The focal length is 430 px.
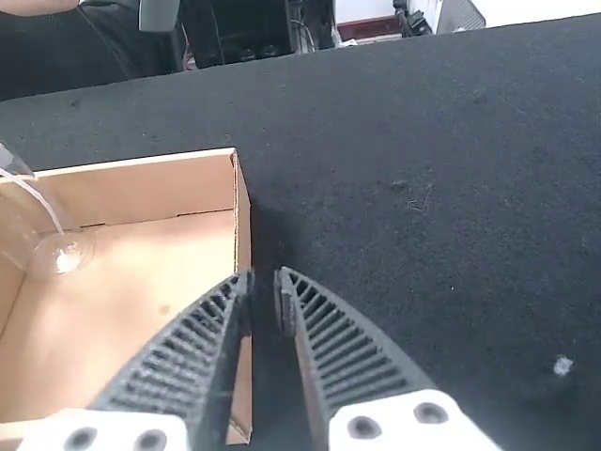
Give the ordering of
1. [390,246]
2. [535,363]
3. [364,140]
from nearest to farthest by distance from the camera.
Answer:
[535,363] < [390,246] < [364,140]

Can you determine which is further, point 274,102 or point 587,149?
point 274,102

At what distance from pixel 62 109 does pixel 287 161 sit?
0.751ft

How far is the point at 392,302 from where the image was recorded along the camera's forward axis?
0.774 feet

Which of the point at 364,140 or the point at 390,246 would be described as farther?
the point at 364,140

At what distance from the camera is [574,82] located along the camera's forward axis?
32.5 centimetres

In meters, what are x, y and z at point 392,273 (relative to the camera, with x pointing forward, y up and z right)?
(0.247, -0.031, 0.057)

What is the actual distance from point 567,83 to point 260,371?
30.8 cm

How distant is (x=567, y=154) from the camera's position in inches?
11.15

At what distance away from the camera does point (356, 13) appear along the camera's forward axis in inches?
51.76

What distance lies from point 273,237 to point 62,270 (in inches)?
5.45

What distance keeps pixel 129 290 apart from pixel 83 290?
0.030 metres

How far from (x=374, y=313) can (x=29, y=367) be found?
195mm

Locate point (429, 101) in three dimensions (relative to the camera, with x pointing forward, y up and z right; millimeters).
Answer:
(334, 93, 105)

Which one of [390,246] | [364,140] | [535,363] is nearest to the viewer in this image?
[535,363]

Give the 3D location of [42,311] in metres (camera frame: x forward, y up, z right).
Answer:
(0.260, -0.056, -0.154)

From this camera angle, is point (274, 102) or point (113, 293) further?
point (274, 102)

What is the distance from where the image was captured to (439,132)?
311mm

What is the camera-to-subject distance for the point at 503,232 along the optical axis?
0.254 m

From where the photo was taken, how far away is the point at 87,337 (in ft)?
0.806

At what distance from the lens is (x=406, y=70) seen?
360 millimetres

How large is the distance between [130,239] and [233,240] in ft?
0.233

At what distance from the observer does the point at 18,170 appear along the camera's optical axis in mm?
238
